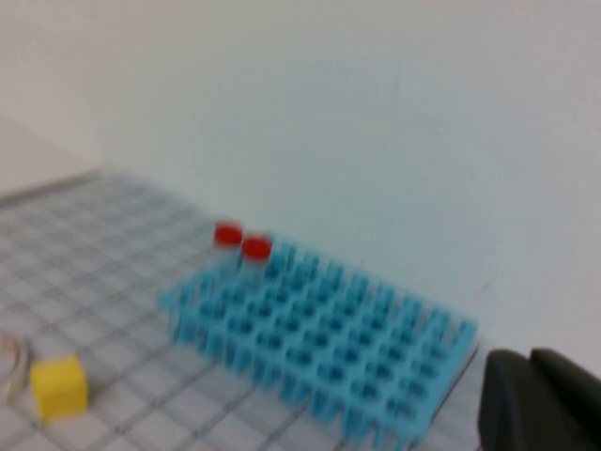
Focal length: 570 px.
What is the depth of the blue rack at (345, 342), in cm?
51.9
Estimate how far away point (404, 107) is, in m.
0.599
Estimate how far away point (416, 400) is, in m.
0.476
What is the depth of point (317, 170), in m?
0.687
